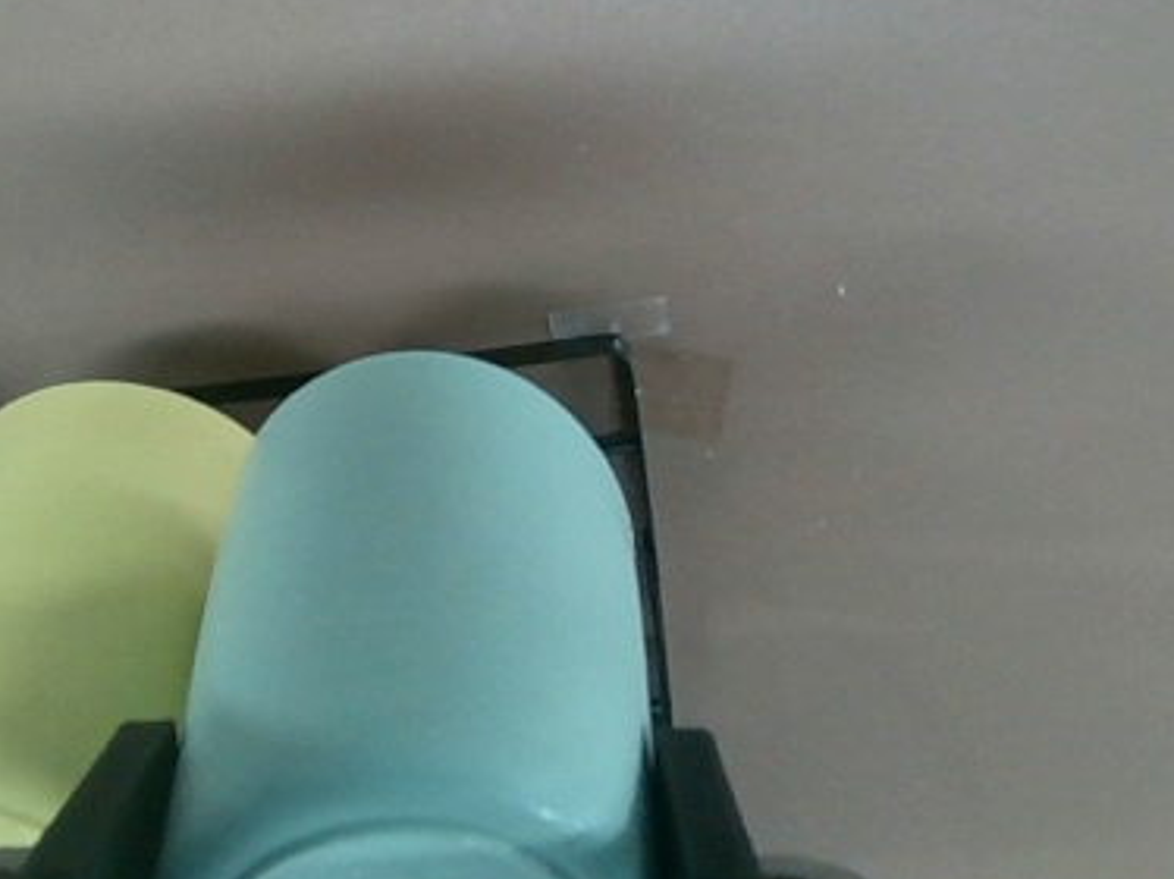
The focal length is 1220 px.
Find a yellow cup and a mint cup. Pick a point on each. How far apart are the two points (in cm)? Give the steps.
Yellow cup: at (23, 635), depth ~ 18.3 cm
Mint cup: at (403, 682), depth ~ 13.4 cm
Difference in the image plane ~ 6.2 cm
Depth difference = 18.3 - 13.4 = 4.9 cm
Straight-line distance = sqrt(difference in the image plane**2 + depth difference**2) = sqrt(6.2**2 + 4.9**2) = 7.9 cm
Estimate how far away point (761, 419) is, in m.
0.320
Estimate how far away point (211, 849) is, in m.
0.124
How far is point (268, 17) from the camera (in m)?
0.294
